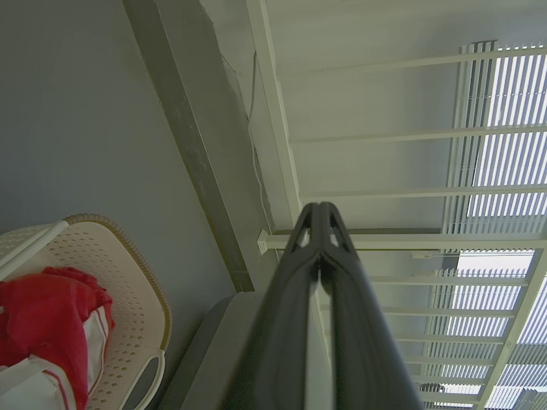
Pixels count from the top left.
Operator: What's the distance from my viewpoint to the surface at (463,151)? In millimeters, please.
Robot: 778
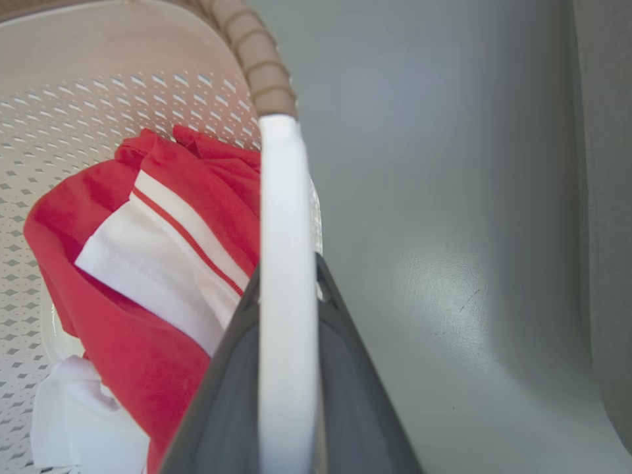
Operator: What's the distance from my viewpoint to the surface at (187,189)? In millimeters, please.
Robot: 151
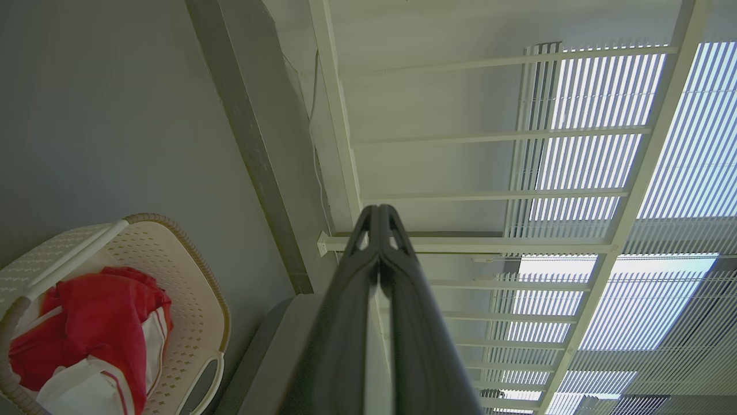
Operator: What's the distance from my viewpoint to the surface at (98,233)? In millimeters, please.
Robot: 281
